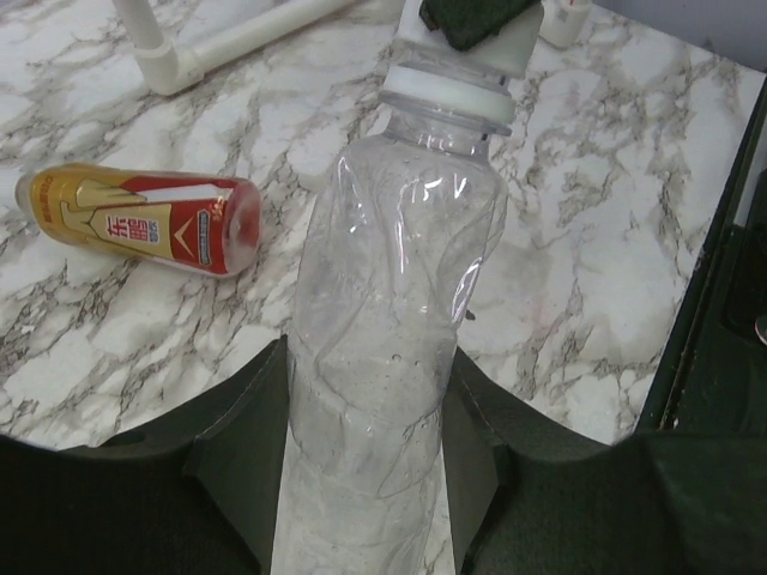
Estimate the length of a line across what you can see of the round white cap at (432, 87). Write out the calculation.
Real span ≈ 2.8 cm
Opposite edges: (388, 76), (514, 109)
Span in pixels = √((514 - 388)² + (109 - 76)²) = 130 px
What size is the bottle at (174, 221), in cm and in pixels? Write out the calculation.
Real span ≈ 16.8 cm
Opposite edges: (20, 206), (259, 230)
Span in pixels = √((259 - 20)² + (230 - 206)²) = 240 px
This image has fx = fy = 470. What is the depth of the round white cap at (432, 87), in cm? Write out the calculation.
Distance from the camera = focal length · real span / span in pixels = 470 · 2.8 / 130 = 10.1 cm
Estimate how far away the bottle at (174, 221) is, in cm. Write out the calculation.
Distance from the camera = focal length · real span / span in pixels = 470 · 16.8 / 240 = 32.9 cm
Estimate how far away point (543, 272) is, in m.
0.384
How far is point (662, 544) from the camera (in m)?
0.036
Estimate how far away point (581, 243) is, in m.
0.400
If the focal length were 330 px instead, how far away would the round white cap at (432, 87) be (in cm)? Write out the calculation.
Distance from the camera = focal length · real span / span in pixels = 330 · 2.8 / 130 = 7.1 cm
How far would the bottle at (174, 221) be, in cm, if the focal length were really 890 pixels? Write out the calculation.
Distance from the camera = focal length · real span / span in pixels = 890 · 16.8 / 240 = 62.3 cm
